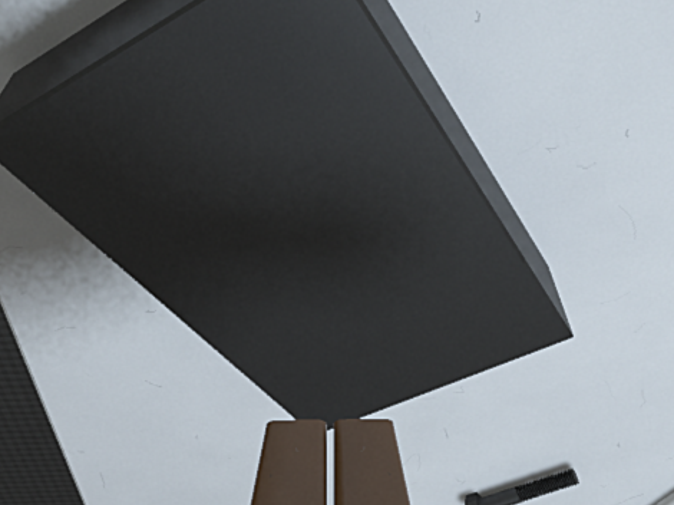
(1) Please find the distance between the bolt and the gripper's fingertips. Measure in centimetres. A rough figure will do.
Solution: 18
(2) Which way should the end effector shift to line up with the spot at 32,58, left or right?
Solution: left
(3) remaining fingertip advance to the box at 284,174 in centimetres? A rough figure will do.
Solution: 5
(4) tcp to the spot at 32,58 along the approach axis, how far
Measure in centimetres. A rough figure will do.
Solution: 8
